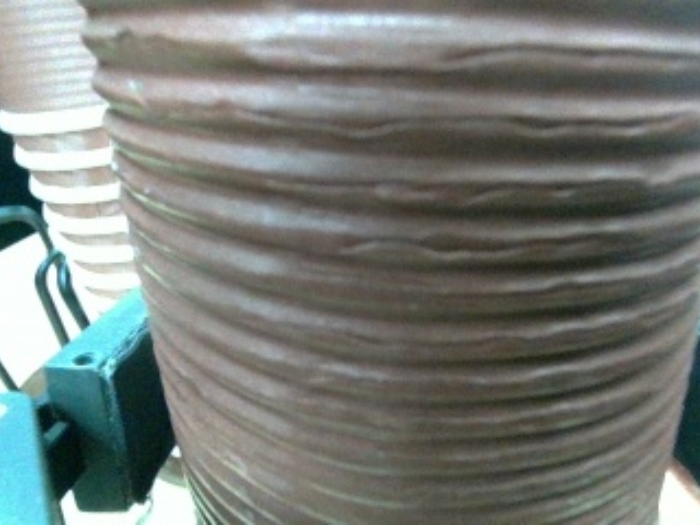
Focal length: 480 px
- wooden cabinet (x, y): not in the image
- cup (x, y): (421, 272)
- measured depth of point (302, 381): 5 centimetres
